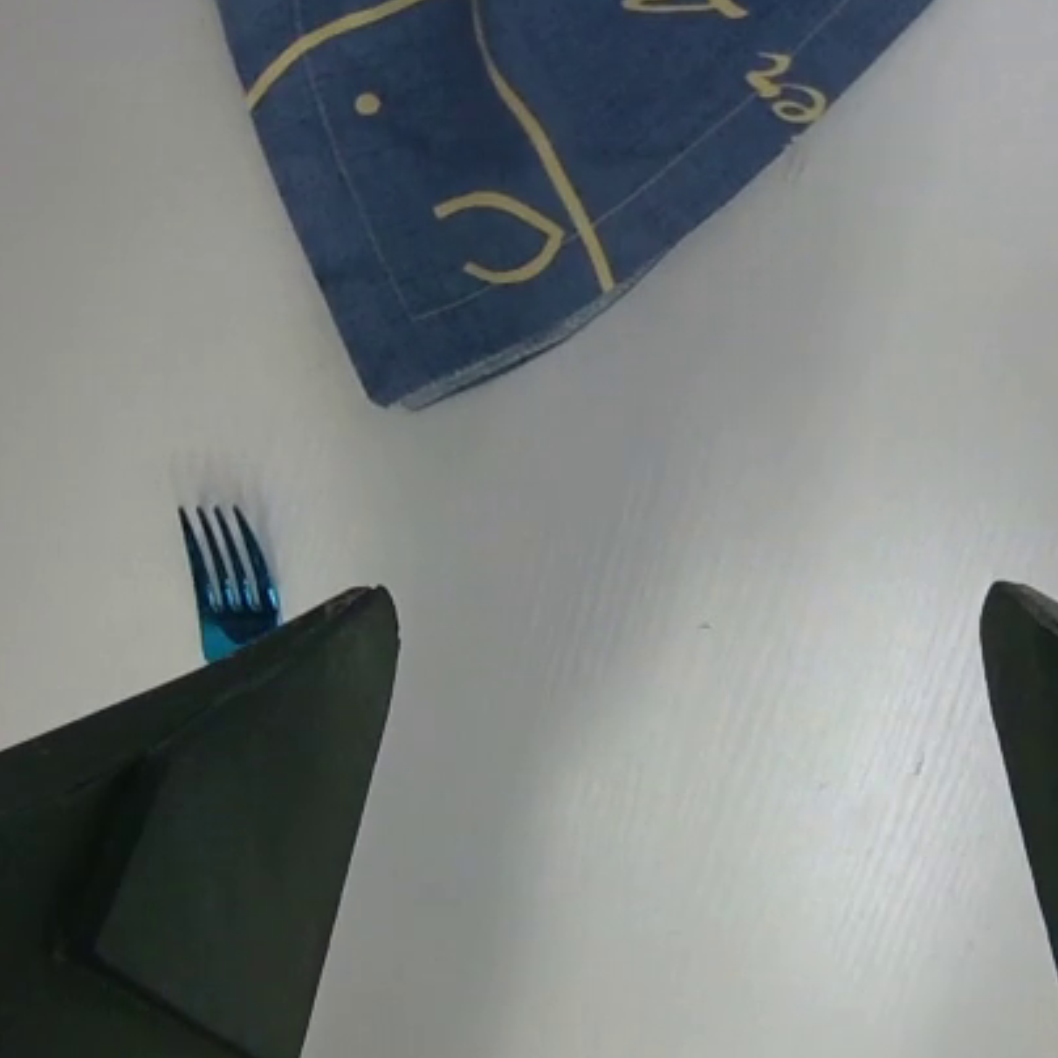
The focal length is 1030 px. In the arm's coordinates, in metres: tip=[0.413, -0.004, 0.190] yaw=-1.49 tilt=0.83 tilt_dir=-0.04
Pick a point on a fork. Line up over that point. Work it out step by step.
Fork: at (237, 598)
Where the gripper would land: (623, 515)
Offset right in the picture ≈ -0.117 m
Offset up in the picture ≈ -0.024 m
Picture right, in the arm's axes = (cos(yaw), sin(yaw)) = (cos(-1.49), sin(-1.49)) = (0.081, -0.997)
Picture up, in the arm's axes = (-sin(yaw), cos(yaw)) = (0.997, 0.081)
Move = offset right × picture right + offset up × picture up = -0.117 × (0.081, -0.997) + (-0.024) × (0.997, 0.081) = (-0.033, 0.115) m
Target = tip + move = (0.413, -0.004) + (-0.033, 0.115) = (0.380, 0.111) m
Length of the move = √((-0.033)² + 0.115²) = 0.120 m
Lined up before the move (within 0.02 m)? 0.120 ≥ 0.02, so no
